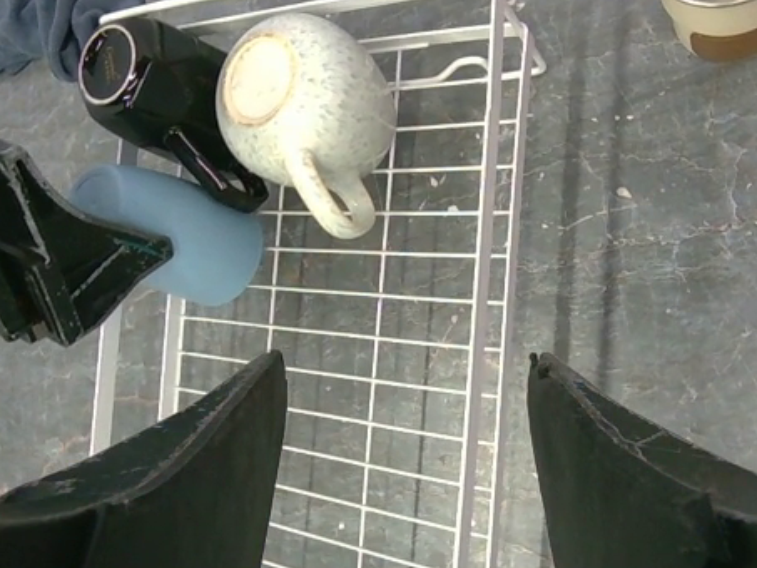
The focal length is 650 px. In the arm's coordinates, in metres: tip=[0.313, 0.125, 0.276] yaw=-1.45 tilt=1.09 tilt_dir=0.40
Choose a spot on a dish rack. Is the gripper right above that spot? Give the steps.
Dish rack: pixel (388, 323)
Spot straight below the gripper: (615, 384)
Gap right in the picture ≈ -0.151 m
Gap up in the picture ≈ 0.043 m
Picture right, in the arm's axes = (cos(yaw), sin(yaw)) = (cos(-1.45), sin(-1.45)) = (0.121, -0.993)
Picture up, in the arm's axes = (-sin(yaw), cos(yaw)) = (0.993, 0.121)
Move = gap right · picture right + gap up · picture up = -0.151 · (0.121, -0.993) + 0.043 · (0.993, 0.121) = (0.024, 0.155) m
New position = tip + move = (0.313, 0.125) + (0.024, 0.155) = (0.337, 0.280) m
Distance to move = √(0.024² + 0.155²) = 0.157 m
Lined up (within 0.02 m)? 0.157 ≥ 0.02, so no
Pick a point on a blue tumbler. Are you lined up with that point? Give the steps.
Blue tumbler: pixel (218, 241)
Spot straight below the gripper: (615, 384)
Gap right in the picture ≈ -0.221 m
Gap up in the picture ≈ 0.089 m
Picture right, in the arm's axes = (cos(yaw), sin(yaw)) = (cos(-1.45), sin(-1.45)) = (0.121, -0.993)
Picture up, in the arm's axes = (-sin(yaw), cos(yaw)) = (0.993, 0.121)
Move = gap right · picture right + gap up · picture up = -0.221 · (0.121, -0.993) + 0.089 · (0.993, 0.121) = (0.062, 0.230) m
New position = tip + move = (0.313, 0.125) + (0.062, 0.230) = (0.375, 0.355) m
Distance to move = √(0.062² + 0.230²) = 0.238 m
Lined up (within 0.02 m)? 0.238 ≥ 0.02, so no
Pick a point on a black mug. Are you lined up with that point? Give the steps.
Black mug: pixel (147, 74)
Spot straight below the gripper: (615, 384)
Gap right in the picture ≈ -0.218 m
Gap up in the picture ≈ 0.172 m
Picture right, in the arm's axes = (cos(yaw), sin(yaw)) = (cos(-1.45), sin(-1.45)) = (0.121, -0.993)
Picture up, in the arm's axes = (-sin(yaw), cos(yaw)) = (0.993, 0.121)
Move = gap right · picture right + gap up · picture up = -0.218 · (0.121, -0.993) + 0.172 · (0.993, 0.121) = (0.144, 0.237) m
New position = tip + move = (0.313, 0.125) + (0.144, 0.237) = (0.457, 0.362) m
Distance to move = √(0.144² + 0.237²) = 0.277 m
Lined up (within 0.02 m)? 0.277 ≥ 0.02, so no
